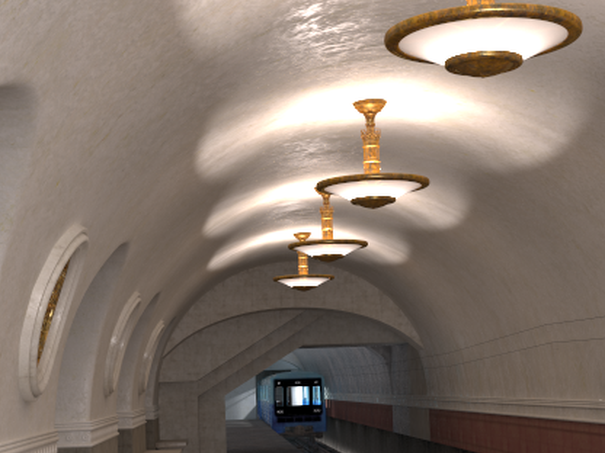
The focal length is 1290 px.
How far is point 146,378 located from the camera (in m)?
20.8

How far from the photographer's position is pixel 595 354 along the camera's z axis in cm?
1440

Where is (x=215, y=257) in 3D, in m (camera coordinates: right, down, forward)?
(-1.37, 0.50, 20.37)

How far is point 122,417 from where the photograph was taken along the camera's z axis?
18736mm

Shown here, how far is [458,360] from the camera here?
74.0ft

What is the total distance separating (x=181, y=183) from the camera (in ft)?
38.4

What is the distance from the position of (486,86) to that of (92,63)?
4.98 metres

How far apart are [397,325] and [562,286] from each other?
11.2 metres

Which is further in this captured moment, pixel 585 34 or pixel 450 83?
pixel 450 83

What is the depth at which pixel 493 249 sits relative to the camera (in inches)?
640

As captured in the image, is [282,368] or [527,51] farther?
[282,368]

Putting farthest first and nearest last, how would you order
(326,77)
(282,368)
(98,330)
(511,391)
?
(282,368) > (511,391) > (98,330) > (326,77)

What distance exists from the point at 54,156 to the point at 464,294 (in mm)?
13339

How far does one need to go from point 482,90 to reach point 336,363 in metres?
34.6

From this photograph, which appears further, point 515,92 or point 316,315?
point 316,315

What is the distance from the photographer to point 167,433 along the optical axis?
26817 mm

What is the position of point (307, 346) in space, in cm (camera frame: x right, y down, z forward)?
(11, 270, 2894)

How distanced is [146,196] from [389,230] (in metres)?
8.88

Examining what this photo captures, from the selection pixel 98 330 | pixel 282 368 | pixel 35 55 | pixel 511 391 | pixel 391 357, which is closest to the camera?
pixel 35 55

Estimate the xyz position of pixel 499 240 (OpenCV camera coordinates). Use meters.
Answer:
(2.40, 0.17, 15.72)

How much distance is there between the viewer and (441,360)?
24.3 m

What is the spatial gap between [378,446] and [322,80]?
2665cm

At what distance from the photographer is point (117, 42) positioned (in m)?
6.45
